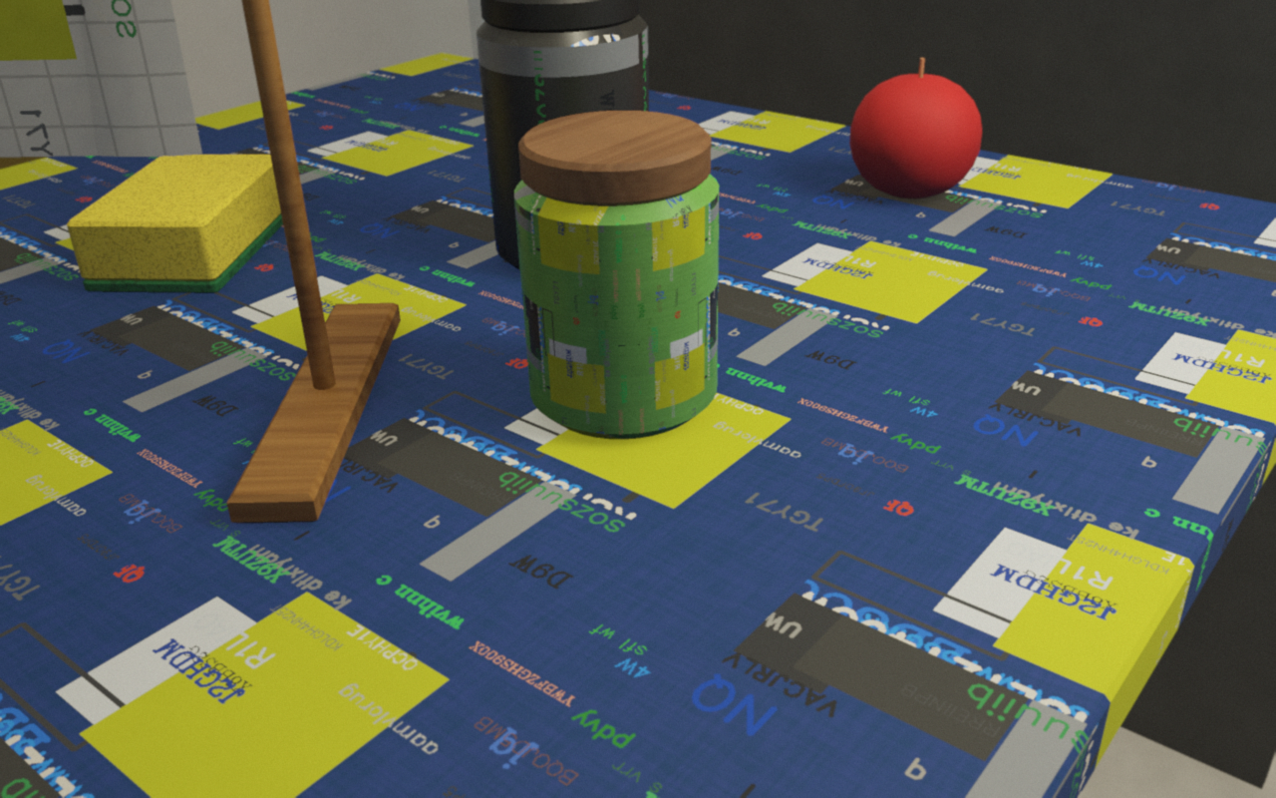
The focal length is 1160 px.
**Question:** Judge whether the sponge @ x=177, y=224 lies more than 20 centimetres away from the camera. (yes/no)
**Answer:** yes

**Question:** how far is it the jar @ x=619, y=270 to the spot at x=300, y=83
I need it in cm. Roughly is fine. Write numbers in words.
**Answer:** two hundred forty-one centimetres

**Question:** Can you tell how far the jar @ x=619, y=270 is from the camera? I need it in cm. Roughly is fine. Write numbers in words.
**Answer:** forty centimetres

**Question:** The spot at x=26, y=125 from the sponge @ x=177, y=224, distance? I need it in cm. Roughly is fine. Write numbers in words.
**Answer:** sixteen centimetres

